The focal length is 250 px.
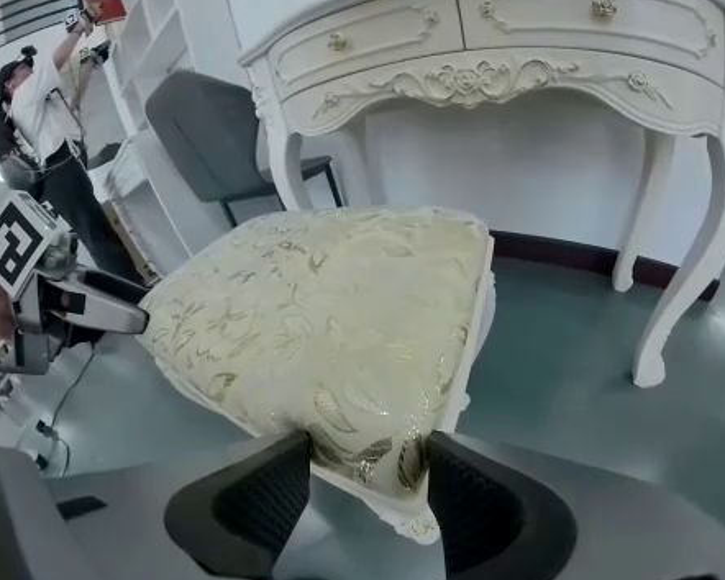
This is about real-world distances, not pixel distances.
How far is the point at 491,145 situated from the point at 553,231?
0.36 m

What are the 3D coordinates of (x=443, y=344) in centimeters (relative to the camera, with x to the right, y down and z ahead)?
(3.7, 2.5, 10.7)

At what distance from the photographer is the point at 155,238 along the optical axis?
1.22 metres

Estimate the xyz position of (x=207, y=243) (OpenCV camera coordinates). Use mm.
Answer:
(-633, -199, 937)

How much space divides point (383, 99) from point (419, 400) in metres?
0.49

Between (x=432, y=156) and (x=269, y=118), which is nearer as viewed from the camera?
(x=269, y=118)

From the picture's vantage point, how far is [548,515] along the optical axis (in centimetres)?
3.1

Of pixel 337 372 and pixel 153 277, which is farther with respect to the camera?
pixel 153 277

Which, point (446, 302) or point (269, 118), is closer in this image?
point (446, 302)

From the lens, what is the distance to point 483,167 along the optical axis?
0.74 m

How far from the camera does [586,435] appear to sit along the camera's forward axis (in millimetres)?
350

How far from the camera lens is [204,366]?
12.7 cm

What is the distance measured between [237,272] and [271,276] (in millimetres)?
37

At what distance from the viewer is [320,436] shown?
92 mm

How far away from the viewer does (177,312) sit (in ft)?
0.54

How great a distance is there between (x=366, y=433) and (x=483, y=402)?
51.7cm

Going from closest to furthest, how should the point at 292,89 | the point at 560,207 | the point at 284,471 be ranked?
the point at 284,471
the point at 292,89
the point at 560,207

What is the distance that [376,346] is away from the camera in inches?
4.34

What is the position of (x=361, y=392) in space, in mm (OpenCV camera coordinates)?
(-1, 43, 99)

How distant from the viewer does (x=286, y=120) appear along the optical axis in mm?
519

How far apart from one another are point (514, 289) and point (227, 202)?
3.516 feet

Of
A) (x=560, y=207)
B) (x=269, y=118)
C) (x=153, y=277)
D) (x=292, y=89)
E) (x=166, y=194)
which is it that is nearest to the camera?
(x=292, y=89)

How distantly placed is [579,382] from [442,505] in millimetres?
622
